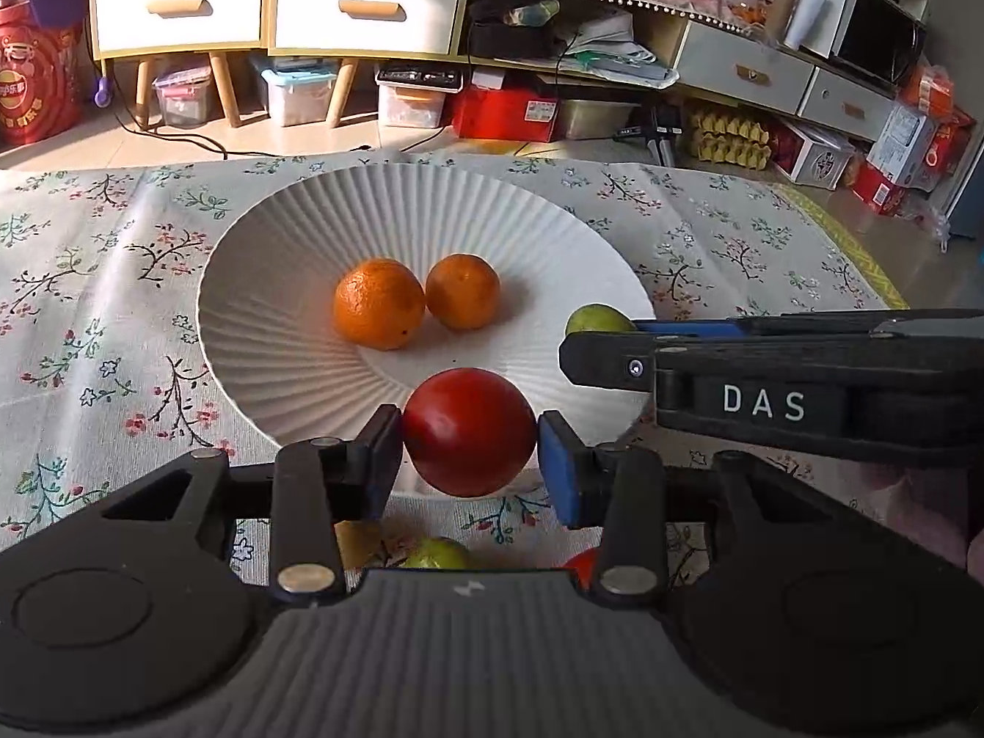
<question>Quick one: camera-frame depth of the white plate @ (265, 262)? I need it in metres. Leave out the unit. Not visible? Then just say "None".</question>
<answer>0.243</answer>
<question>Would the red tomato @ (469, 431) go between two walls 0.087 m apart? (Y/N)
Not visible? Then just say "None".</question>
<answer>Y</answer>
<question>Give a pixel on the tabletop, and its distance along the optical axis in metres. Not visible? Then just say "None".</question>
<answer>(45, 307), 0.228 m</answer>
